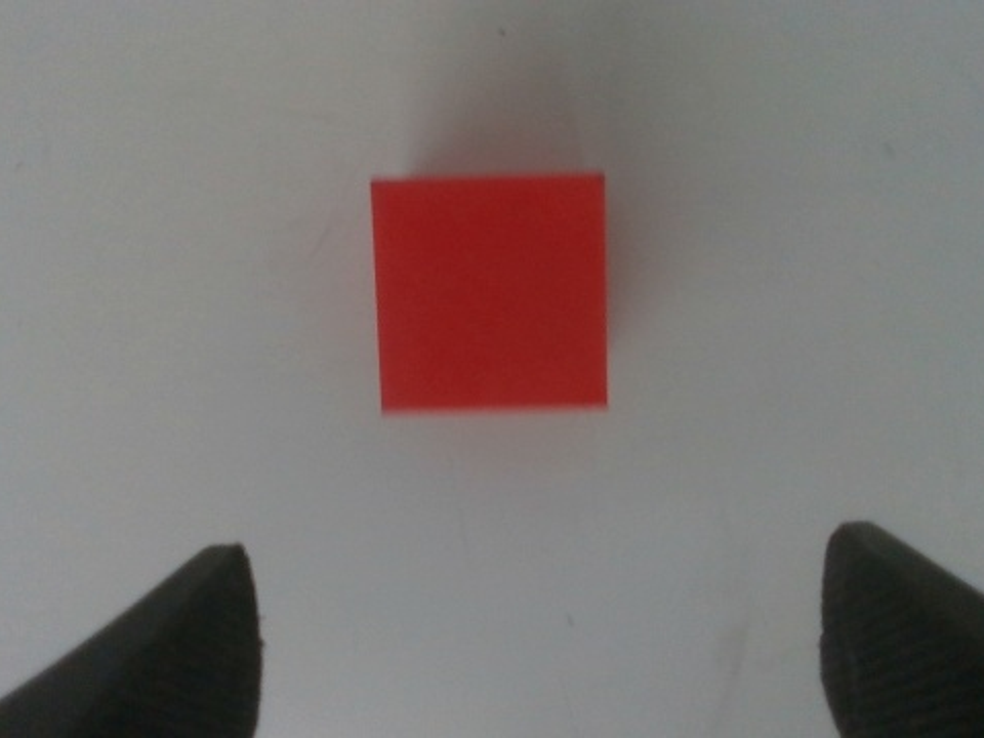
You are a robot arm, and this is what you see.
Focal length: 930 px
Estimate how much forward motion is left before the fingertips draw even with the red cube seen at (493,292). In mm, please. 80 millimetres in the pointing direction.
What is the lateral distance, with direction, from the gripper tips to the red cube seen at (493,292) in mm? It comes to 10 millimetres to the left.
